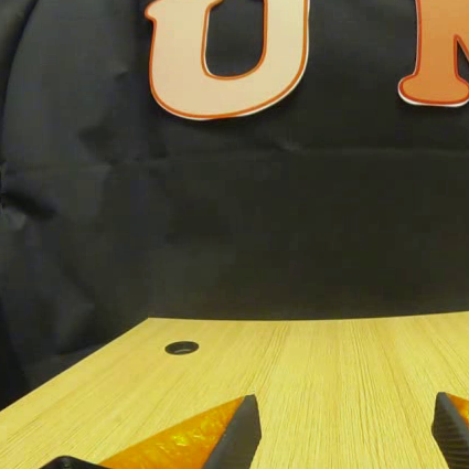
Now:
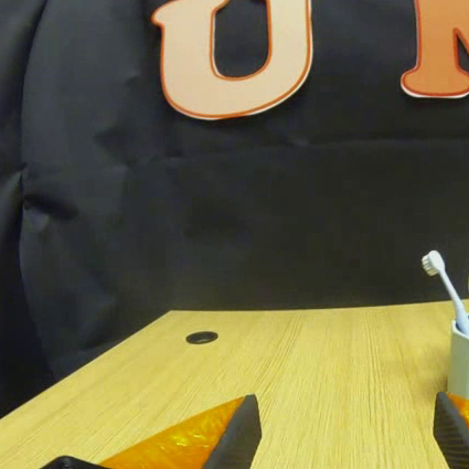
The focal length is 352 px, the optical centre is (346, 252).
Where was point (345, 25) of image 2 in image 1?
[344, 27]
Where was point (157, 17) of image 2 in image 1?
[150, 11]
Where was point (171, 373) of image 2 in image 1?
[153, 382]
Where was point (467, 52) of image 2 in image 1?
[466, 60]
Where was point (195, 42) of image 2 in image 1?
[188, 39]
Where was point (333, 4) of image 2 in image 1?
[333, 5]
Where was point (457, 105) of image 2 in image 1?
[453, 114]
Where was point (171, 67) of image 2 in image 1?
[161, 64]
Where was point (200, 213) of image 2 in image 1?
[183, 217]
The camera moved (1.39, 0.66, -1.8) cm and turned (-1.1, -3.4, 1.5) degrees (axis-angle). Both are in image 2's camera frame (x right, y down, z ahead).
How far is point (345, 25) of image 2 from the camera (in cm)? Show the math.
Same point in image 1: (344, 27)
Lens distortion: too large to triangulate
Estimated depth: about 45.6 cm
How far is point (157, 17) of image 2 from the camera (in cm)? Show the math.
Same point in image 1: (150, 11)
Lens distortion: too large to triangulate
Estimated depth: about 42.4 cm
